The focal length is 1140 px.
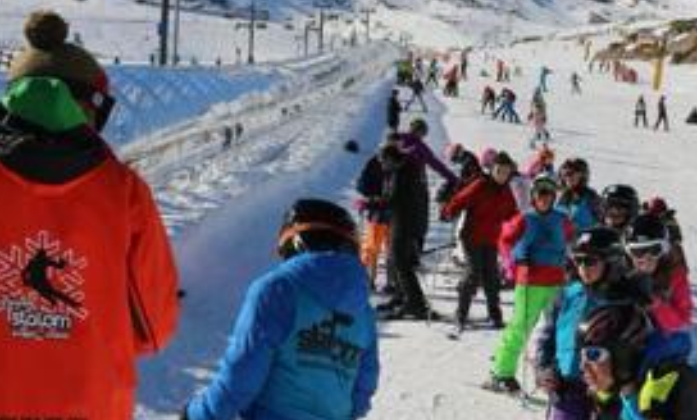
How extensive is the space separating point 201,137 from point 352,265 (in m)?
14.6

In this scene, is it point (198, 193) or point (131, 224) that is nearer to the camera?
point (131, 224)

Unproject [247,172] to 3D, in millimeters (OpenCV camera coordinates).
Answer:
(-1642, -620, 18979)

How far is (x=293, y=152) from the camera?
76.7ft

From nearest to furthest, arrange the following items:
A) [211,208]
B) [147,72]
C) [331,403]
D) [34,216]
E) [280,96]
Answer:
[34,216], [331,403], [211,208], [147,72], [280,96]

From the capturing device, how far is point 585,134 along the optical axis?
129 feet

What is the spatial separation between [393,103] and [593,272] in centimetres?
2209

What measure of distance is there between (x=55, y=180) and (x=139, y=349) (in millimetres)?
661

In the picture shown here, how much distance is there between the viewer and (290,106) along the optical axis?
3021 cm

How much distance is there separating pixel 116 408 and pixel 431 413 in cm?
499

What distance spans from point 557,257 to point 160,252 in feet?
16.0

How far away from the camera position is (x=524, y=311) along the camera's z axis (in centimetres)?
807

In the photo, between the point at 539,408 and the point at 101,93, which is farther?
the point at 539,408

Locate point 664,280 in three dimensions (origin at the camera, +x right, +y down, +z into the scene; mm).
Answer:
(1821, 408, 6489)

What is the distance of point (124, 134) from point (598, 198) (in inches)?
326

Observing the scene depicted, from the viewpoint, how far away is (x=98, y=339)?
128 inches

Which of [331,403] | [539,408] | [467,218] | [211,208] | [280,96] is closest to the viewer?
[331,403]

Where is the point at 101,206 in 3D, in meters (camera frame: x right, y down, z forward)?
(-0.67, -0.01, 3.21)

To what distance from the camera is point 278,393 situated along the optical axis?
13.6 ft

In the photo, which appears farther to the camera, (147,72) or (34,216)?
(147,72)

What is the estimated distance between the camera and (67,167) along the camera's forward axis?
3095mm

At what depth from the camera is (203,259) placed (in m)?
12.5

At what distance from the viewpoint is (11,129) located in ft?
10.0
